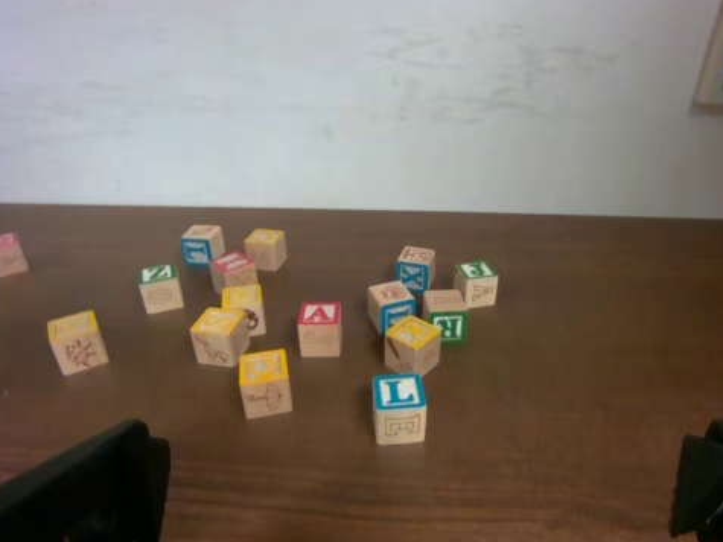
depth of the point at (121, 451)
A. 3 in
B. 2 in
A

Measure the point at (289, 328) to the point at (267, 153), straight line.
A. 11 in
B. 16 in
A

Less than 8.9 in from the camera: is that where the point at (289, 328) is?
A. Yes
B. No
B

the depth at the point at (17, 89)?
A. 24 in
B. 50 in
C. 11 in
A

